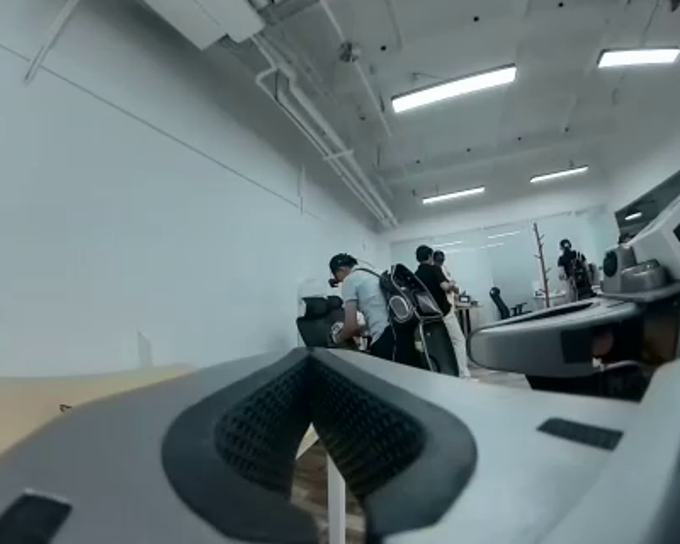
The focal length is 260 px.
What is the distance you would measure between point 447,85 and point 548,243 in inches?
188.66

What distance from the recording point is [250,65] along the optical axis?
189.2cm

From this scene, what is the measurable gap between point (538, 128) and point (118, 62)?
634.0 centimetres

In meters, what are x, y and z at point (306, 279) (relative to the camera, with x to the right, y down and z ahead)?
(-0.370, 0.091, 2.890)

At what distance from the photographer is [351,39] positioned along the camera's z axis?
6.785 feet

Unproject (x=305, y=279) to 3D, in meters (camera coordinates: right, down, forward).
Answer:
(-0.387, 0.091, 2.871)

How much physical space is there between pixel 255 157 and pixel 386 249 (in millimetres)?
4599

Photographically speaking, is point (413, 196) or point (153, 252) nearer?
point (153, 252)

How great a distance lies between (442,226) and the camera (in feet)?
19.208

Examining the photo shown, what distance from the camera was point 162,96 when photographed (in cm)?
118.8

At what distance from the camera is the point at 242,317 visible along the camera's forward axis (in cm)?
189.0

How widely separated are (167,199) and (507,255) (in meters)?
6.224

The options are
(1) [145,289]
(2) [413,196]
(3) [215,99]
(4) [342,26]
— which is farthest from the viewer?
(2) [413,196]

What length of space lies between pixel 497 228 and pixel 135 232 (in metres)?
6.430

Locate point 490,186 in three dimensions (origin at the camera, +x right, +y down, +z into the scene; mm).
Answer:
(3639, -1920, 5522)

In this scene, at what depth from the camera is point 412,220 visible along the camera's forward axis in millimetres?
6123

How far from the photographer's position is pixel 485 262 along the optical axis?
546.9 centimetres

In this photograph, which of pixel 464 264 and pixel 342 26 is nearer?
pixel 342 26

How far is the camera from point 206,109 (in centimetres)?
156.3

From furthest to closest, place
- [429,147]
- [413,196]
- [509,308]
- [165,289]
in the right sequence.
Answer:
[413,196], [509,308], [429,147], [165,289]

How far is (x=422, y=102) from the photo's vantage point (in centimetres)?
212.2

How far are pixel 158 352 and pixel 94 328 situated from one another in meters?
0.388

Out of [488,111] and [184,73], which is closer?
[184,73]
